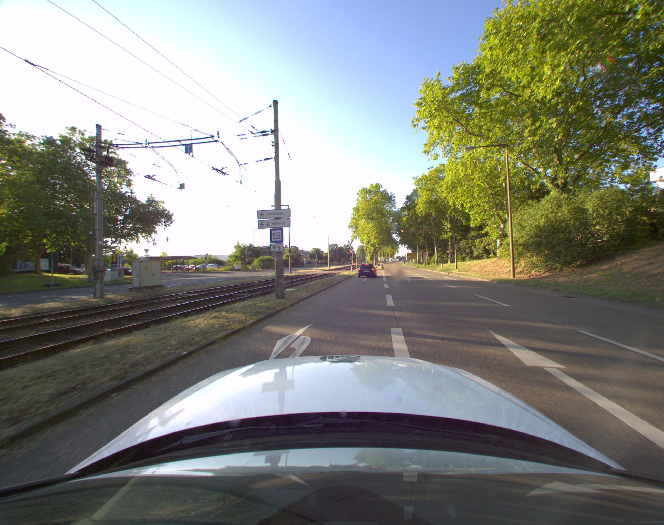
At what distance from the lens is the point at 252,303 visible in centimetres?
861

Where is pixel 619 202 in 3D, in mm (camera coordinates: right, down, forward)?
(16852, -3465, 14815)

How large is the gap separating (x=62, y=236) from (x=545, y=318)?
46375 millimetres

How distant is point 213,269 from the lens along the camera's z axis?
54.7 m

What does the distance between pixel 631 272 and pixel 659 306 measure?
6.76 meters

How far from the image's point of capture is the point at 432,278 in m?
22.3

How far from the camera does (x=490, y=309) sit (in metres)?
7.74

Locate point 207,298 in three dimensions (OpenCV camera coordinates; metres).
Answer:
(-6.55, 1.85, 12.64)

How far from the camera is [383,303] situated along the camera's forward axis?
9.16 metres

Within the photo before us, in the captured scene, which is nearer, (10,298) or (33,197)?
(10,298)

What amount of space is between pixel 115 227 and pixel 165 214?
964 centimetres

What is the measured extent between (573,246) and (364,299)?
1434 centimetres

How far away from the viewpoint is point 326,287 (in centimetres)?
1452

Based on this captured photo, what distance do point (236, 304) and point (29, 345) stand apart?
469cm

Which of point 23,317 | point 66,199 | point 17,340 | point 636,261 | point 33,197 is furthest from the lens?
point 66,199

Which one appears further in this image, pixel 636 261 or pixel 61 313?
pixel 636 261

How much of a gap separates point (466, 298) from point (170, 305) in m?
12.2

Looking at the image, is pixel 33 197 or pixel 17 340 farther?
pixel 33 197

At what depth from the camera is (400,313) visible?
24.4 feet

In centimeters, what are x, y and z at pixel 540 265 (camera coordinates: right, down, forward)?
(1529, 36, 1868)

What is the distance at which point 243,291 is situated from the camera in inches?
612

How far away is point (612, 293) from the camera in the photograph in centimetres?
919

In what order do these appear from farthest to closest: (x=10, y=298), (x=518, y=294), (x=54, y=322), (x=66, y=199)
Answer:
(x=66, y=199), (x=10, y=298), (x=518, y=294), (x=54, y=322)
